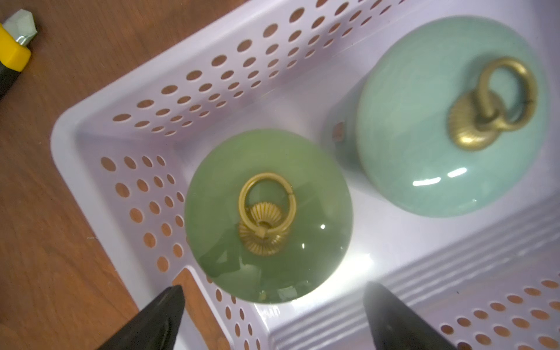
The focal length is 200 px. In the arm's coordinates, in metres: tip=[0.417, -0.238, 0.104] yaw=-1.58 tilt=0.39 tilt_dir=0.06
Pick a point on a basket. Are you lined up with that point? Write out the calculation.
Basket: pixel (269, 68)
Where the gripper would land: (276, 290)
Offset right in the picture ≈ -0.006 m
Offset up in the picture ≈ 0.118 m
Picture right, in the arm's axes = (cos(yaw), sin(yaw)) = (cos(-1.58), sin(-1.58)) = (-0.009, -1.000)
Picture up, in the arm's axes = (-sin(yaw), cos(yaw)) = (1.000, -0.009)
Move = offset right × picture right + offset up × picture up = -0.006 × (-0.009, -1.000) + 0.118 × (1.000, -0.009) = (0.118, 0.005) m
New position = tip + move = (0.417, -0.238) + (0.118, 0.005) = (0.535, -0.233) m
Length of the move = √(0.118² + 0.005²) = 0.118 m
Lined up (within 0.02 m)? 0.118 ≥ 0.02, so no
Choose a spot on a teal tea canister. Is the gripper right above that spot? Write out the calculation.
Teal tea canister: pixel (269, 203)
Where the gripper would land: (276, 290)
Offset right in the picture ≈ -0.003 m
Offset up in the picture ≈ 0.042 m
Picture right, in the arm's axes = (cos(yaw), sin(yaw)) = (cos(-1.58), sin(-1.58)) = (-0.009, -1.000)
Picture up, in the arm's axes = (-sin(yaw), cos(yaw)) = (1.000, -0.009)
Move = offset right × picture right + offset up × picture up = -0.003 × (-0.009, -1.000) + 0.042 × (1.000, -0.009) = (0.042, 0.003) m
New position = tip + move = (0.417, -0.238) + (0.042, 0.003) = (0.459, -0.235) m
Length of the move = √(0.042² + 0.003²) = 0.042 m
Lined up (within 0.02 m)? 0.042 ≥ 0.02, so no
